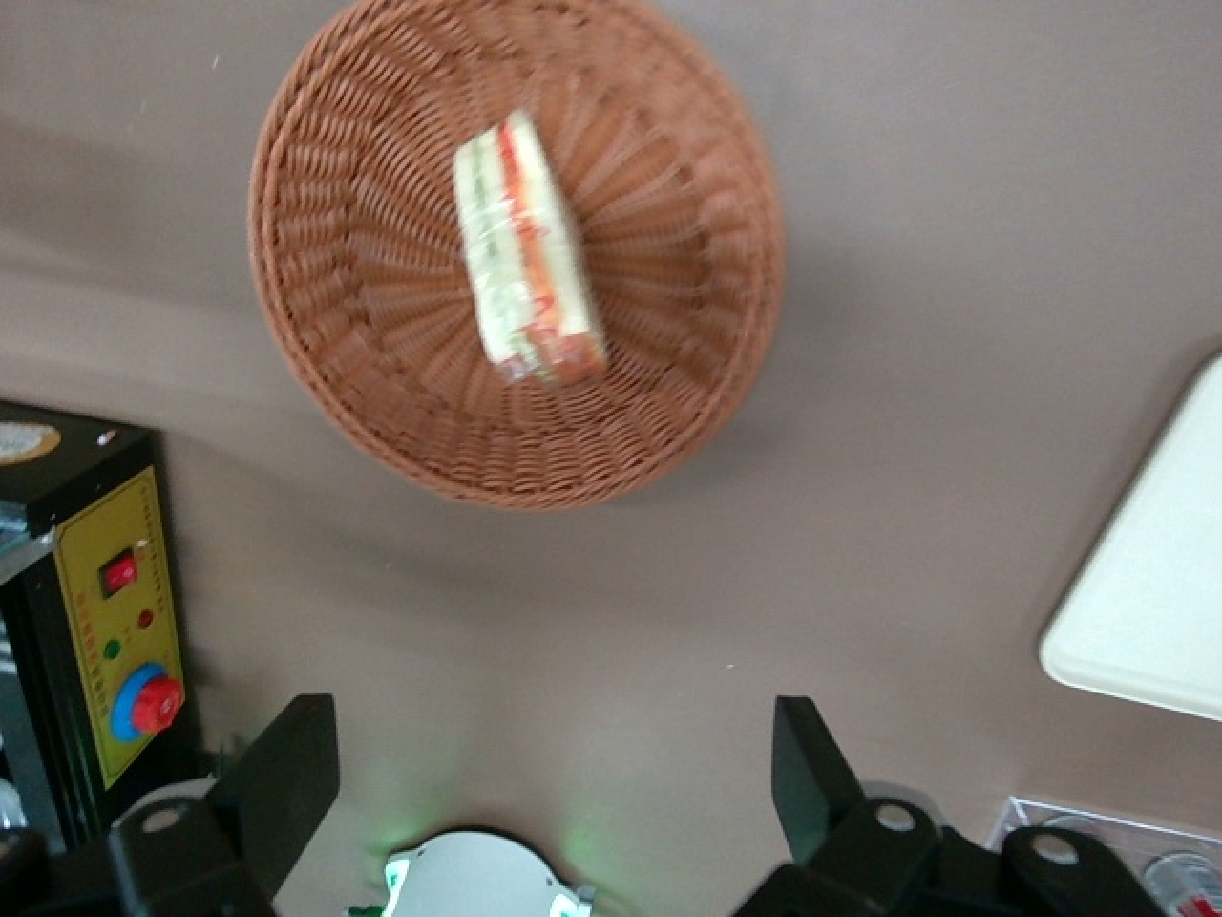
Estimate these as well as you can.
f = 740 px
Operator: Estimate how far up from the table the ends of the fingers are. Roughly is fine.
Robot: 0.34 meters.
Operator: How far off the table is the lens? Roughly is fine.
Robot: 0.46 meters.
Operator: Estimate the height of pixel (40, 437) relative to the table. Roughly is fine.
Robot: 0.05 meters.
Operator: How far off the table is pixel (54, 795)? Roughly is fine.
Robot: 0.14 meters.
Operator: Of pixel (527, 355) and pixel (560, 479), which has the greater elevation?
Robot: Pixel (527, 355).
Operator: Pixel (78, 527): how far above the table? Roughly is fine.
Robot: 0.09 meters.
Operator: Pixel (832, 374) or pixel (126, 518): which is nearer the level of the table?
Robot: Pixel (832, 374).
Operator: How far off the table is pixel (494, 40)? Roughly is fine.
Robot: 0.02 meters.
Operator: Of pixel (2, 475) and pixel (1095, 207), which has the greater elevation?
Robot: Pixel (2, 475).
